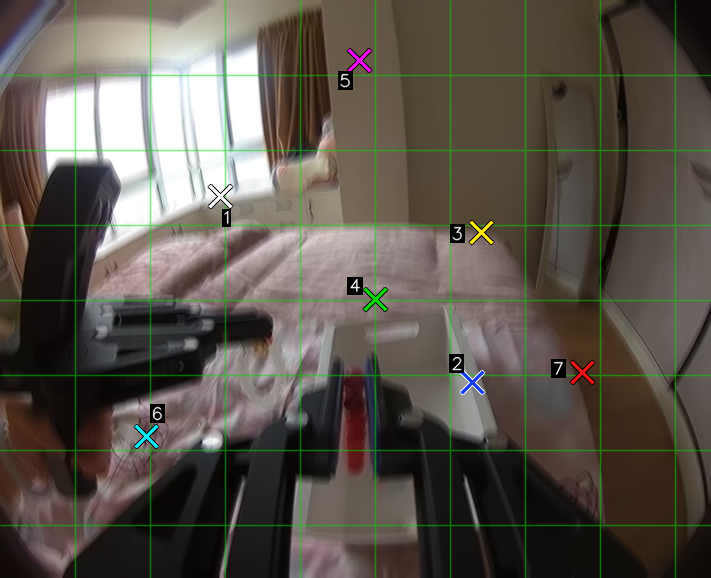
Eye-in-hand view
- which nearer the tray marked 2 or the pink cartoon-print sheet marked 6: The tray.
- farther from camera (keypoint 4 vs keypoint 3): Keypoint 3.
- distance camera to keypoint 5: 40 inches.
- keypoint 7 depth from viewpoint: 38 inches.
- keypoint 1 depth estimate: 90 inches.
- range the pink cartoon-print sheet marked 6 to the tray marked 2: 20 inches.
